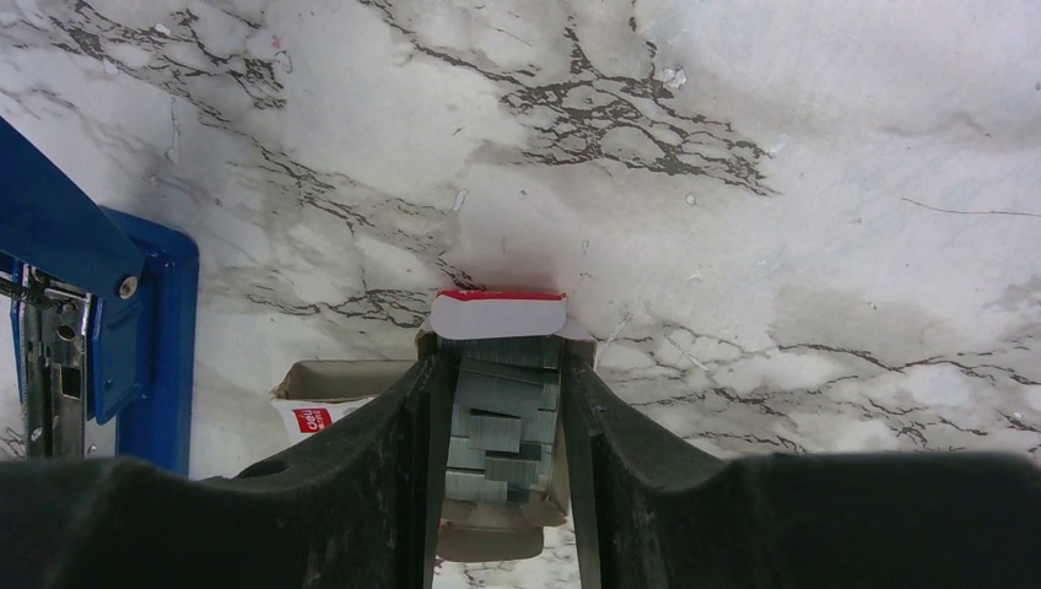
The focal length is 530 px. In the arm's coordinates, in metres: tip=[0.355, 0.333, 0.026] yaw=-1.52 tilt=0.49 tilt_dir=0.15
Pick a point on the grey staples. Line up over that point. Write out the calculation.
Grey staples: at (506, 406)
Going straight down, the gripper lands at: (505, 362)
Offset right in the picture: about -0.001 m
Offset up in the picture: about -0.014 m
Picture right, in the arm's axes = (cos(yaw), sin(yaw)) = (cos(-1.52), sin(-1.52)) = (0.051, -0.999)
Picture up, in the arm's axes = (-sin(yaw), cos(yaw)) = (0.999, 0.051)
Move = offset right * picture right + offset up * picture up = -0.001 * (0.051, -0.999) + (-0.014) * (0.999, 0.051) = (-0.014, 0.000) m
Target = tip + move = (0.355, 0.333) + (-0.014, 0.000) = (0.341, 0.333) m
Distance to move = sqrt((-0.014)^2 + 0.000^2) = 0.014 m
Lined up before moving (within 0.02 m)? 0.014 < 0.02, so yes
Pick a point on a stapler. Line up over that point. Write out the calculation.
Stapler: at (74, 319)
Going straight down, the gripper lands at: (505, 362)
Offset right in the picture: about -0.102 m
Offset up in the picture: about 0.022 m
Picture right, in the arm's axes = (cos(yaw), sin(yaw)) = (cos(-1.52), sin(-1.52)) = (0.051, -0.999)
Picture up, in the arm's axes = (-sin(yaw), cos(yaw)) = (0.999, 0.051)
Move = offset right * picture right + offset up * picture up = -0.102 * (0.051, -0.999) + 0.022 * (0.999, 0.051) = (0.017, 0.103) m
Target = tip + move = (0.355, 0.333) + (0.017, 0.103) = (0.372, 0.436) m
Distance to move = sqrt(0.017^2 + 0.103^2) = 0.104 m
Lined up before moving (within 0.02 m)? 0.104 >= 0.02, so no
